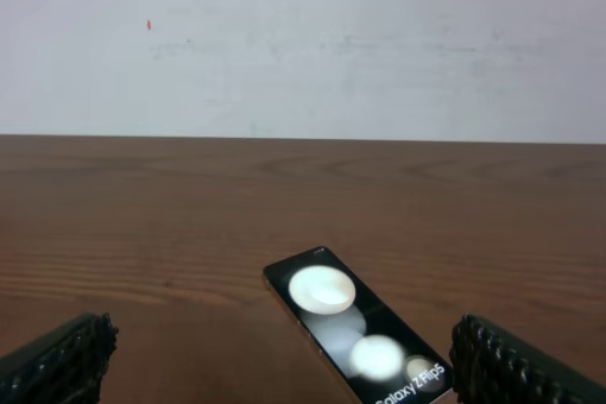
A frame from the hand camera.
1. Compute the x-y correction (end-effector frame, no approach) needed to point the gripper at the phone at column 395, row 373.
Needs 7.5 centimeters to the right and 14.5 centimeters down to point at the phone.
2. I need the approach-axis distance from the fingertips to the phone.
I'd say 10.9 centimeters.
